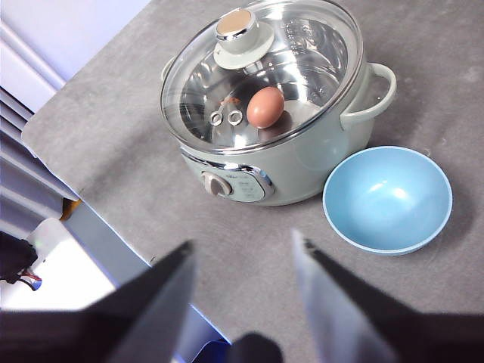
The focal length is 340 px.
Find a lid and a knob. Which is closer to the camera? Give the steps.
Lid: at (299, 47), depth ≈ 43.7 cm
Knob: at (215, 185), depth ≈ 38.0 cm
Compare the depths: 38.0 < 43.7
Answer: knob
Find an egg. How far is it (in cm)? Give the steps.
Location: (266, 103)
Edges: (250, 123), (280, 92)
Span in the image = √((280 − 250)² + (123 − 92)²) = 43 px
Real span ≈ 5.4 cm
Distance from the camera = focal length × real span / span in the image = 340 × 5.4 / 43 = 42.7 cm
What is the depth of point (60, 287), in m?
0.51
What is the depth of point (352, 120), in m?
0.33
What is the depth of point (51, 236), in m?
0.57
